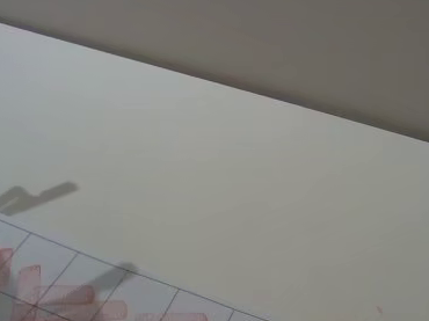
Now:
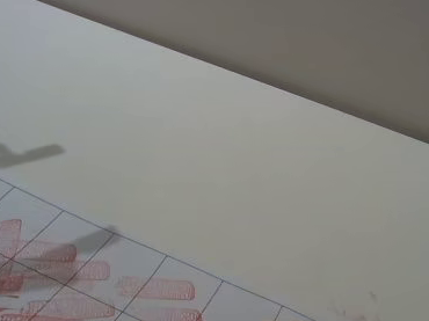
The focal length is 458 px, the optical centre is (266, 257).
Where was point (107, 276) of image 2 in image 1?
[124, 315]
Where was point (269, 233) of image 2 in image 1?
[275, 257]
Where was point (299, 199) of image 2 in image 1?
[303, 219]
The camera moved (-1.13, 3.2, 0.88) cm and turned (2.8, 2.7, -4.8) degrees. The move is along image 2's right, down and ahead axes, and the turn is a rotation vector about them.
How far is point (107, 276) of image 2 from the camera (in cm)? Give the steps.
Match in image 1: (124, 315)
Lens distortion: small
With the camera's turn undone = (124, 315) rotated by (-2.8, -2.7, 4.8) degrees = (93, 326)
Disparity in y = 326 - 276 = 50 px
Pixels from centre = 326 - 257 = 69 px
Depth = (focal length * move down - pixels from centre * move ahead) / disparity = (458 * 3.2 - 69 * 0.88) / 50 = (1465.6 - 60.72) / 50 = 1404.88 / 50 = 28.1 cm
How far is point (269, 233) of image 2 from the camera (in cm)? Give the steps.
Match in image 1: (275, 257)
Lens distortion: small
With the camera's turn undone = (275, 257) rotated by (-2.8, -2.7, 4.8) degrees = (252, 279)
Disparity in y = 279 - 233 = 46 px
Pixels from centre = 279 - 257 = 22 px
Depth = (focal length * move down - pixels from centre * move ahead) / disparity = (458 * 3.2 - 22 * 0.88) / 46 = (1465.6 - 19.36) / 46 = 1446.24 / 46 = 31.4 cm
